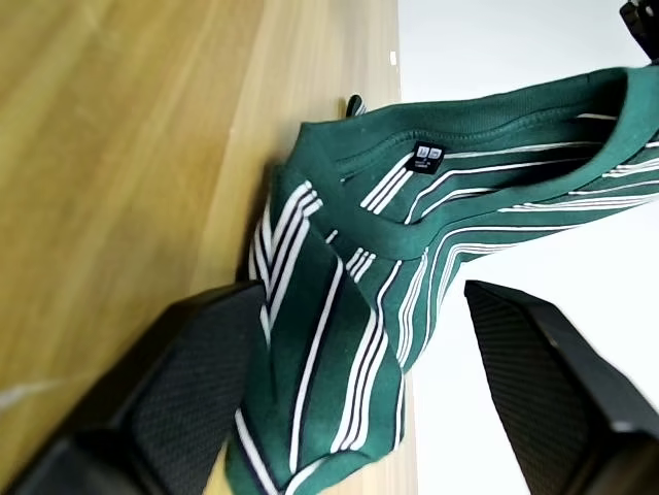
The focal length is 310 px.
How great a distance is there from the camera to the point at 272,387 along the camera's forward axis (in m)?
0.111

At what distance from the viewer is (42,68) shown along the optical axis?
0.064m

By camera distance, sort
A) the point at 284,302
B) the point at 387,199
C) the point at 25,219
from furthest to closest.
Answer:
the point at 387,199 → the point at 284,302 → the point at 25,219

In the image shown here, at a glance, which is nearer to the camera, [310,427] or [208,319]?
[208,319]

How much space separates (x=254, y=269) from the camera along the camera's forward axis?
0.361ft

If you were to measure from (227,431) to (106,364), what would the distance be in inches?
1.28

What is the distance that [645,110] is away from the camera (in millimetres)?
139

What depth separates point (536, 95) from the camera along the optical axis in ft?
0.492

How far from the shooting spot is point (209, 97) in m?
0.111

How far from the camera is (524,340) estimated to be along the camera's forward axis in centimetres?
6.9

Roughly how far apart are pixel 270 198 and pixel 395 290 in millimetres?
102

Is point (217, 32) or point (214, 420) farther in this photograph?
point (217, 32)

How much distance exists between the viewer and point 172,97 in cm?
9.7

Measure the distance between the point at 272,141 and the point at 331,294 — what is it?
8.6 centimetres

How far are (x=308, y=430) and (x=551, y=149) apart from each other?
184 mm

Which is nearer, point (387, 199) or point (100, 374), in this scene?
point (100, 374)

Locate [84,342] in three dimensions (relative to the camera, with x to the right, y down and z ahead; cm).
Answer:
(-5.6, 1.7, 7.0)

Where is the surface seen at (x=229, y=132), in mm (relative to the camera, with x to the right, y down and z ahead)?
(-41, -51, 121)

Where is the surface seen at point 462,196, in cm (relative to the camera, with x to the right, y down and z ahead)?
(7.8, -4.2, 19.3)

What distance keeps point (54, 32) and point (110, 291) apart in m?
0.059

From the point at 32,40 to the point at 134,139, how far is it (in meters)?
0.027

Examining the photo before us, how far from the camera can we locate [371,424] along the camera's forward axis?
13.3cm

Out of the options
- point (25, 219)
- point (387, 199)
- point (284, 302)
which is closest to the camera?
point (25, 219)
